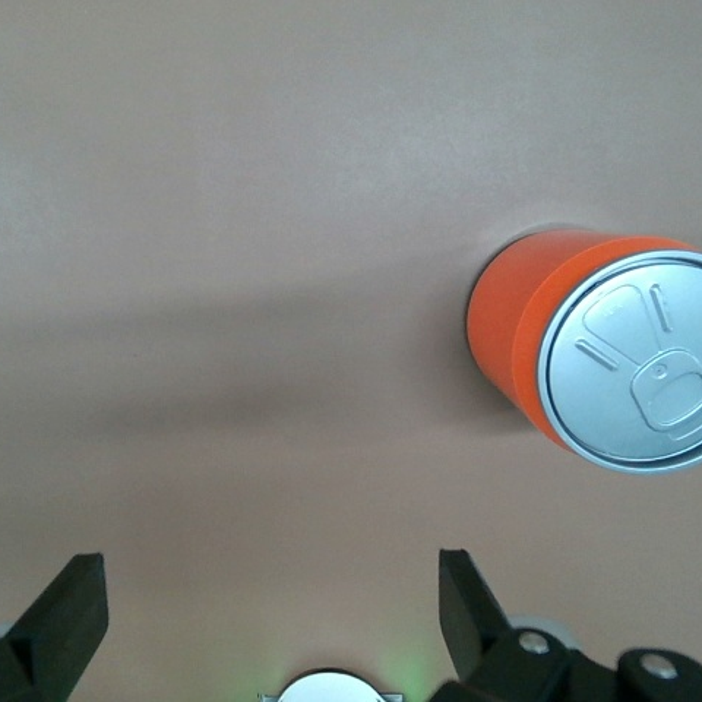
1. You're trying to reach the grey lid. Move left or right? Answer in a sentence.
I'd say right.
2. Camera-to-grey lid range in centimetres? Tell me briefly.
39.4 centimeters or so.
